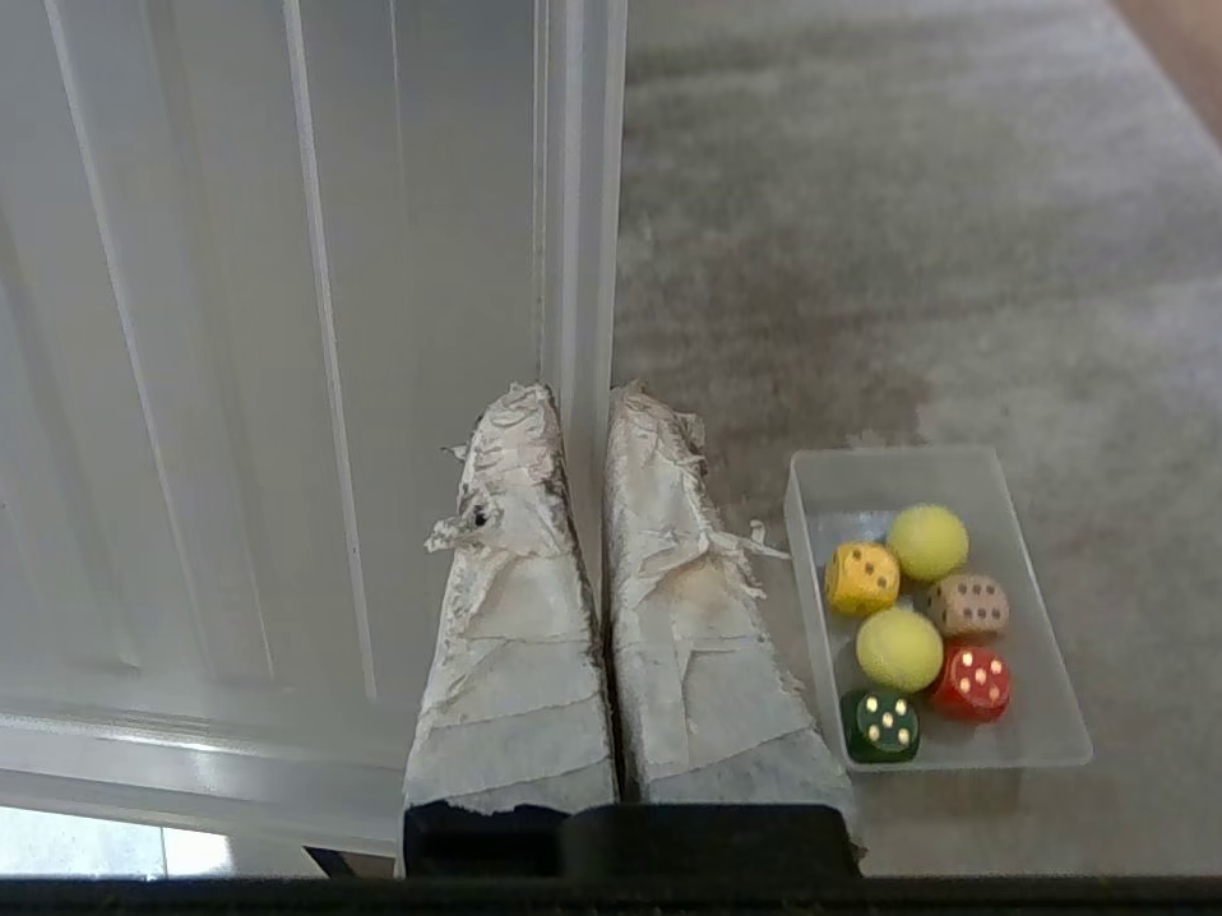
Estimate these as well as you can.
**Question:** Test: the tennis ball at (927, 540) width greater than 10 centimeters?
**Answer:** No.

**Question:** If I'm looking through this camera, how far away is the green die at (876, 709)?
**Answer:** Around 63.9 centimeters.

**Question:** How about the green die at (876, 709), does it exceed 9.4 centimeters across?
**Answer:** No.

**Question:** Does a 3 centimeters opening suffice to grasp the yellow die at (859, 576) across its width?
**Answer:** No.

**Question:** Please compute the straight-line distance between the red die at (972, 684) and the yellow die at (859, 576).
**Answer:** Around 11.6 centimeters.

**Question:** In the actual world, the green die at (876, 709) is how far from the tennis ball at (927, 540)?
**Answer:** Around 15.4 centimeters.

